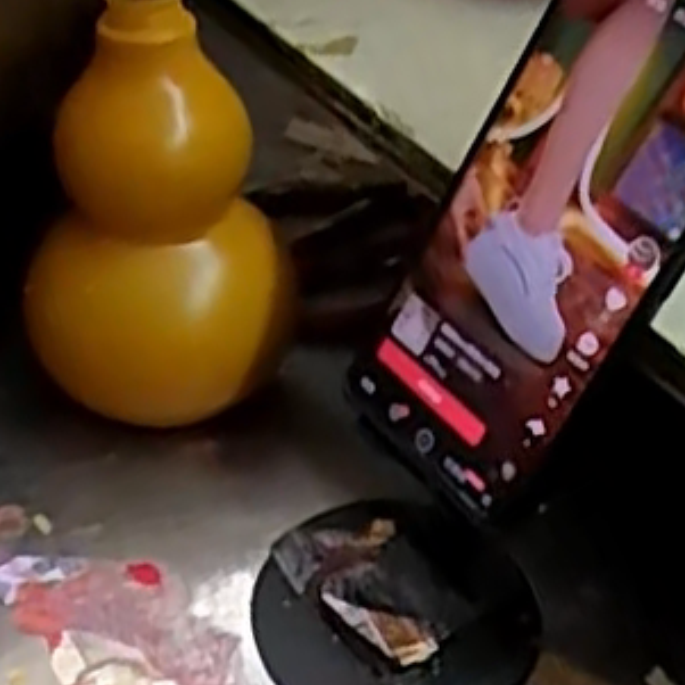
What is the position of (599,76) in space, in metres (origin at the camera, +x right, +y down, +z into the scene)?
(0.071, -0.073, 0.370)

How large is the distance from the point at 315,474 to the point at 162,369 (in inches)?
2.80

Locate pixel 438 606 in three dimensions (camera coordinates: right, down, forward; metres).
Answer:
(0.031, 0.086, 0.444)

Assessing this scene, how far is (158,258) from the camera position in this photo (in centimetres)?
47.5

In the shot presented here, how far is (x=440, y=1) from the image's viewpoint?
1.703 feet

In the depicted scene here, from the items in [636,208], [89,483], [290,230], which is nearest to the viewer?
[636,208]

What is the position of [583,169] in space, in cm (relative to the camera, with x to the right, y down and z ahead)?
(6.6, -4.8, 37.1)

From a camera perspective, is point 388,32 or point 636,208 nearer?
point 636,208

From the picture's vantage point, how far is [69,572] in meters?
0.455

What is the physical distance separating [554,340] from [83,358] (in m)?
0.204

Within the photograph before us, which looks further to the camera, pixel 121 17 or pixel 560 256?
pixel 121 17

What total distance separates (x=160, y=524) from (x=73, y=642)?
57 millimetres

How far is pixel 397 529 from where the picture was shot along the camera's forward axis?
1.527 feet

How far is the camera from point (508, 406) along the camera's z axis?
0.381 meters

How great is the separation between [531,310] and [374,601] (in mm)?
123

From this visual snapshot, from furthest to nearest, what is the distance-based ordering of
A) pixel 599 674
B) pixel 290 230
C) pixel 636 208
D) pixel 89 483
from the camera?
pixel 290 230
pixel 89 483
pixel 599 674
pixel 636 208

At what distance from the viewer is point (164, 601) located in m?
0.447

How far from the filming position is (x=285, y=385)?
521 millimetres

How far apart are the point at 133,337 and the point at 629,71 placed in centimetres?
21.9

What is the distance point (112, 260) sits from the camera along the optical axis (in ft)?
1.553

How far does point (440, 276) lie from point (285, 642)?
131mm

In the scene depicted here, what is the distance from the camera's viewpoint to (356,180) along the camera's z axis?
0.644 m

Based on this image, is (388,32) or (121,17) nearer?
(121,17)
